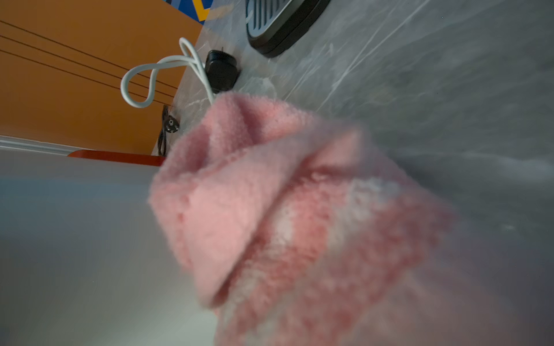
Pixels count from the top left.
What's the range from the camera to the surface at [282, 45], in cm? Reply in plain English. The range from the camera to the surface at [282, 45] is 19.7 centimetres.
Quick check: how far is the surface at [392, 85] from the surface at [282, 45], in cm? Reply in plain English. Between the surface at [392, 85] and the surface at [282, 45], the distance is 12.3 centimetres.
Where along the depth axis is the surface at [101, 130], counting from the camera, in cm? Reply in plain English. The depth at the surface at [101, 130] is 67.3 centimetres.
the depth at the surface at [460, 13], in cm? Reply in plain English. Measured from the camera, the surface at [460, 13] is 9.6 centimetres away.
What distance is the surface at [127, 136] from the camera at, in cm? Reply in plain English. The depth at the surface at [127, 136] is 72.2 centimetres.
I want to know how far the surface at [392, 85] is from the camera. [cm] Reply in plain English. The camera is separated from the surface at [392, 85] by 11.7 centimetres.
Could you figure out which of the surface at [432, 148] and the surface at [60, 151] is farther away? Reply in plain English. Between the surface at [432, 148] and the surface at [60, 151], the more distant from the lens is the surface at [60, 151].
